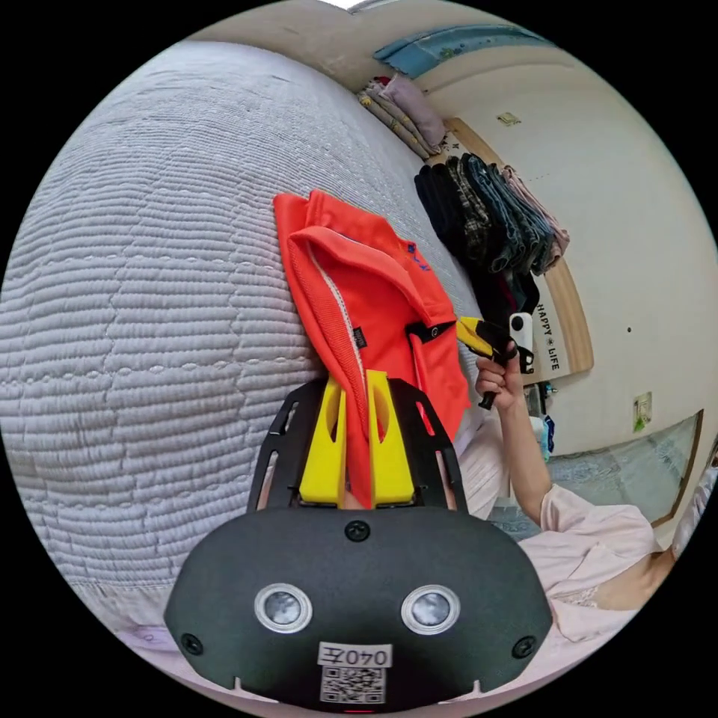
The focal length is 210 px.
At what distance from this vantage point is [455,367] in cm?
28.0

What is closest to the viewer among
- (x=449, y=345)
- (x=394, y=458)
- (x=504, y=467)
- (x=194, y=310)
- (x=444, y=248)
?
(x=394, y=458)

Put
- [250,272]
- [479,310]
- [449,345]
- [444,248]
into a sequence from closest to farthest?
[250,272], [449,345], [444,248], [479,310]

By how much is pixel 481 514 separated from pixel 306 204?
0.597 meters

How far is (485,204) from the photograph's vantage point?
50.3cm

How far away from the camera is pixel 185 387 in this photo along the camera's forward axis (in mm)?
85

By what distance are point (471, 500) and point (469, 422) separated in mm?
175

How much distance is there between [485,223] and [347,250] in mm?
655

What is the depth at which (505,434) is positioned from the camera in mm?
352

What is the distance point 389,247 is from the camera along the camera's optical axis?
227 millimetres

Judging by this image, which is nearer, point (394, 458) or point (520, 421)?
point (394, 458)

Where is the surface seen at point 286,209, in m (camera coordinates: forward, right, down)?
(0.141, -0.064, -0.130)

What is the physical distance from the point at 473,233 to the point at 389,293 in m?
0.624

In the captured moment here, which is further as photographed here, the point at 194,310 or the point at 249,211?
the point at 249,211

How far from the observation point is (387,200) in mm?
365

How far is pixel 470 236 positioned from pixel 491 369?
1.709 feet

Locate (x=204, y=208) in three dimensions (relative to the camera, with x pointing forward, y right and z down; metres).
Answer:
(0.101, -0.117, -0.116)

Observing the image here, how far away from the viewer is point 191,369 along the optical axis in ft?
0.291

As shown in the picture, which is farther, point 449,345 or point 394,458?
point 449,345

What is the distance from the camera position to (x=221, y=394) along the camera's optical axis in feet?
0.327

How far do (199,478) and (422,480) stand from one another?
0.112m

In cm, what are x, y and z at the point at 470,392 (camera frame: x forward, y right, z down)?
(41.6, 23.0, 5.7)

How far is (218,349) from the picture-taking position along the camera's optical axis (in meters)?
0.102
